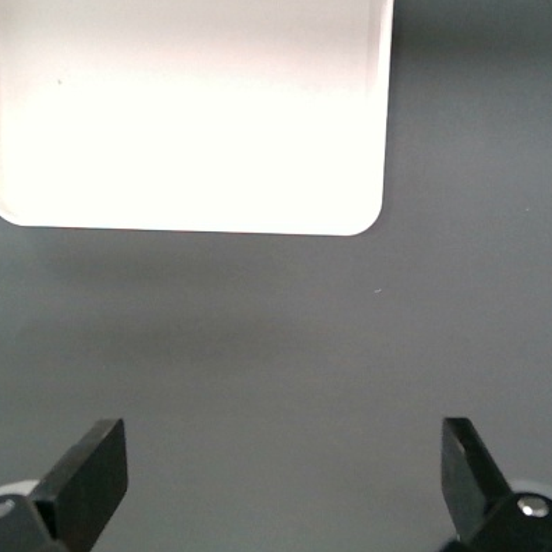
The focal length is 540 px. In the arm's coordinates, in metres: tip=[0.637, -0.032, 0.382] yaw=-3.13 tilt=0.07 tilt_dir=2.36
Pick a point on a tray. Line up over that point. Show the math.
Tray: pixel (187, 89)
Going straight down, the gripper lands at: (285, 231)
Gap right in the picture ≈ -0.087 m
Gap up in the picture ≈ 0.136 m
Picture right, in the arm's axes = (cos(yaw), sin(yaw)) = (cos(-3.13), sin(-3.13)) = (-1.000, -0.012)
Picture up, in the arm's axes = (-sin(yaw), cos(yaw)) = (0.012, -1.000)
Move = gap right × picture right + gap up × picture up = -0.087 × (-1.000, -0.012) + 0.136 × (0.012, -1.000) = (0.089, -0.135) m
Goal = tip + move = (0.637, -0.032) + (0.089, -0.135) = (0.726, -0.167) m
Distance to move = √(0.089² + (-0.135)²) = 0.162 m
Lined up already (within 0.02 m)? 0.162 ≥ 0.02, so no
